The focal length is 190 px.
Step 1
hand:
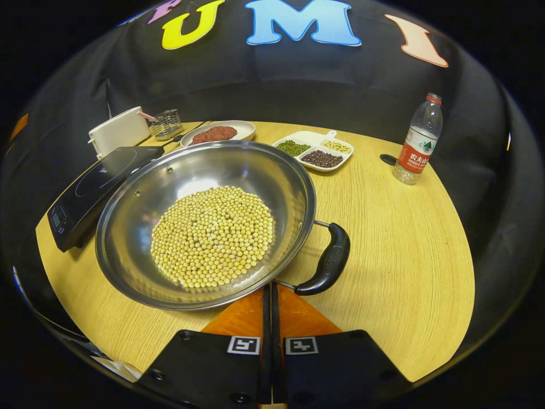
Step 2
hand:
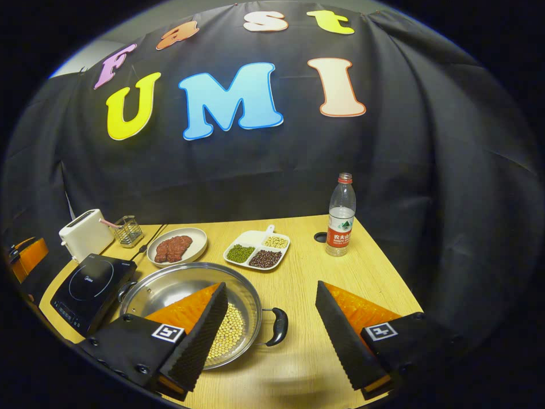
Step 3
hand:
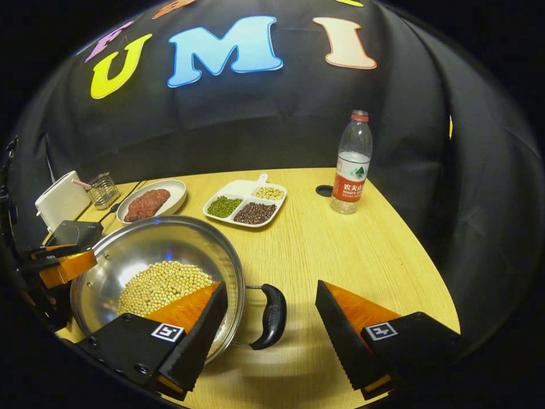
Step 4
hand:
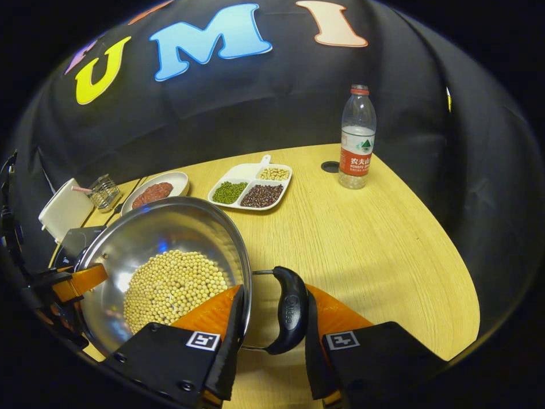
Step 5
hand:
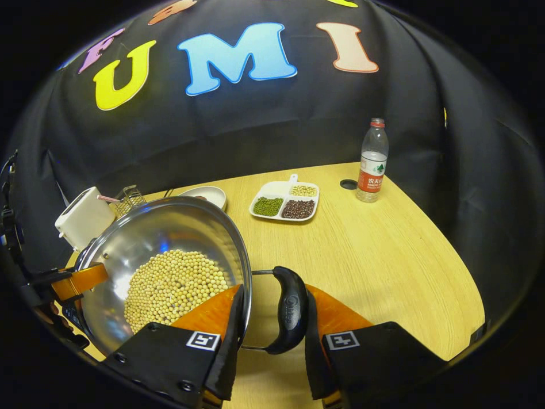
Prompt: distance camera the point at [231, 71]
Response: That's 42.0 centimetres.

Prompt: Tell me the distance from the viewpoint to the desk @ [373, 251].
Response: Close to 29.9 centimetres.

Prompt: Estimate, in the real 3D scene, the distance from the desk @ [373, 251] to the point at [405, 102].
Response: They're about 63.0 centimetres apart.

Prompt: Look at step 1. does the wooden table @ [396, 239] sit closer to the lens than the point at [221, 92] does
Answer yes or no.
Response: yes

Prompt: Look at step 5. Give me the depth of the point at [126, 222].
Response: Close to 21.3 centimetres.

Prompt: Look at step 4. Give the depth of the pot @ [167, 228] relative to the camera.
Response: That's 22.9 centimetres.

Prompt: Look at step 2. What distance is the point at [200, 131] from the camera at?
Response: Close to 57.4 centimetres.

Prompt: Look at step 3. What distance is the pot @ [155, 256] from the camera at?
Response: The pot @ [155, 256] sits about 25.2 centimetres away.

